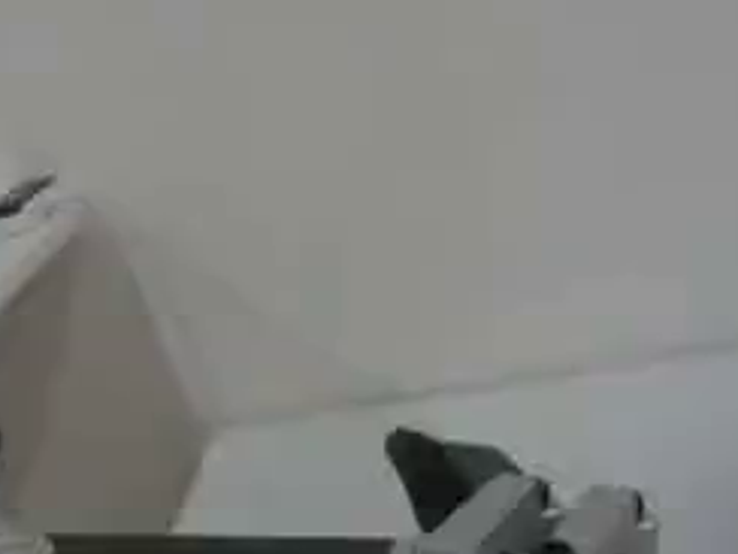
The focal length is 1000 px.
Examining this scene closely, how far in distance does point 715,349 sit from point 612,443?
0.431 feet

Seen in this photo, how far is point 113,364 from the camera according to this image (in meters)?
0.81

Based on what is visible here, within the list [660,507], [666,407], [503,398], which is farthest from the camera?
[503,398]

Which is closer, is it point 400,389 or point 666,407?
point 666,407

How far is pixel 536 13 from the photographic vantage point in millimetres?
706

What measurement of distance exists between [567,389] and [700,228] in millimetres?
142

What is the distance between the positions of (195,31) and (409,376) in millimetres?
308

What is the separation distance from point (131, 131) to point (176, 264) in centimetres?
11.1

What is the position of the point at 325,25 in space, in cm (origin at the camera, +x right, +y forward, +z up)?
(-3.2, 71.7, 18.1)

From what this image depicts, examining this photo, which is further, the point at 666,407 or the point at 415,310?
the point at 415,310

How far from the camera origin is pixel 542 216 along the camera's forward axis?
29.47 inches

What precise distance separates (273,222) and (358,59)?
0.14 meters

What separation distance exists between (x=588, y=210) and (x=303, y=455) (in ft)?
0.87

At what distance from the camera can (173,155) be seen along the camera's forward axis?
0.75 m

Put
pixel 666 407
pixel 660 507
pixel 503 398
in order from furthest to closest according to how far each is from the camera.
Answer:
pixel 503 398 > pixel 666 407 > pixel 660 507

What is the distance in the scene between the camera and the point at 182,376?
80.8cm

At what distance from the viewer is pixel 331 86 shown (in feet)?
2.39

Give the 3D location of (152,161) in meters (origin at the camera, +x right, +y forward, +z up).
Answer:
(-0.167, 0.756, 0.089)

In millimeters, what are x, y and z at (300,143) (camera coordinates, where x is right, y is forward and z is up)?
(-52, 745, 99)

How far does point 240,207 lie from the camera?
0.76 m

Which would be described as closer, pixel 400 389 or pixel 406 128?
pixel 406 128

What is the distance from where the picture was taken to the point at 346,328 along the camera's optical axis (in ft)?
2.58

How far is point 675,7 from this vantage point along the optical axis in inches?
27.55
